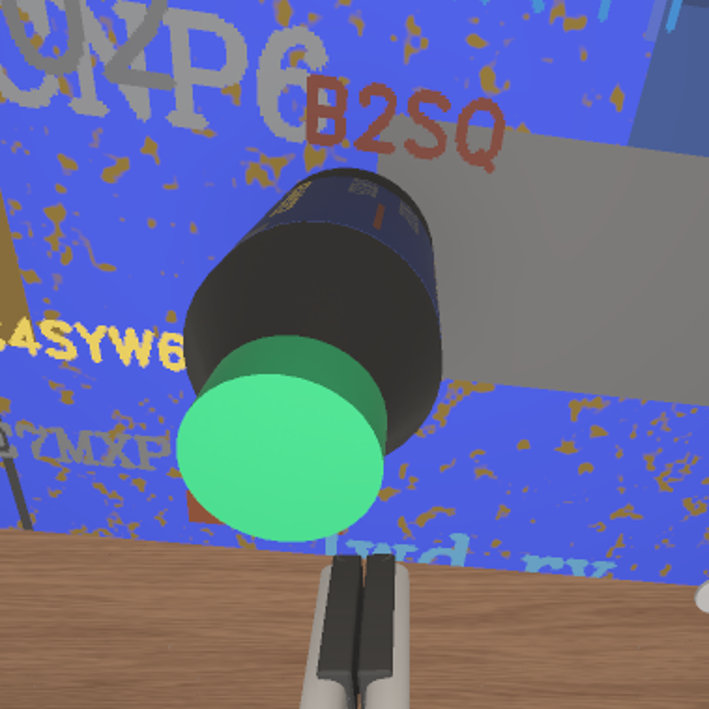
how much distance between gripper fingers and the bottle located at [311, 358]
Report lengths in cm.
5.4 cm.
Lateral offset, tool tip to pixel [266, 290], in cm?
1.4 cm to the left.
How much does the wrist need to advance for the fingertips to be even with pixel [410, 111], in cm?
9.7 cm.
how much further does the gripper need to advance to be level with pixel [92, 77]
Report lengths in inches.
3.9 in.
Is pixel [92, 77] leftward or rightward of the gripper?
Left.
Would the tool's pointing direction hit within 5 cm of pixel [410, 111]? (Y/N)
N.
